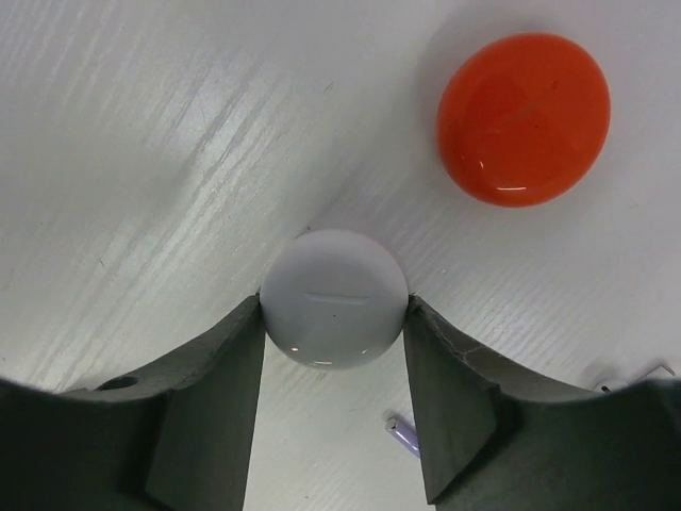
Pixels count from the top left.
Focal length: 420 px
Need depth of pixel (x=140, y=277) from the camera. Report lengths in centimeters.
14.8
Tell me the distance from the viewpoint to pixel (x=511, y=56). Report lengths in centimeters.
11.1
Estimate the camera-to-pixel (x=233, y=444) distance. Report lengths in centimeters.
10.1
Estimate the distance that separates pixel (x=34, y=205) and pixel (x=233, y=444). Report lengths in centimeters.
10.7
